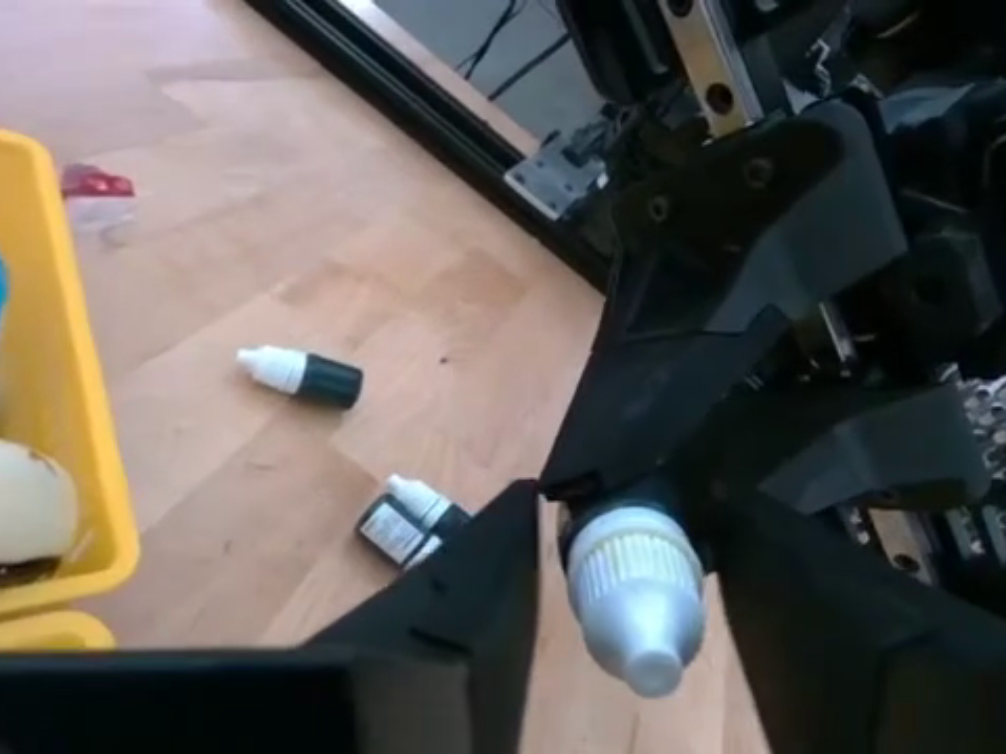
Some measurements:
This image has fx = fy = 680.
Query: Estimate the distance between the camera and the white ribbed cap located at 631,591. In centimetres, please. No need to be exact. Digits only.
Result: 8
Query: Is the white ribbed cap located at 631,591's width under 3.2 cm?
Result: Yes
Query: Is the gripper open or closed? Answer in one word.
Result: Closed
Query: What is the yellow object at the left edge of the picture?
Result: A yellow plastic bin.
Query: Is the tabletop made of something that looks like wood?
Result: Yes, it looks like wood.
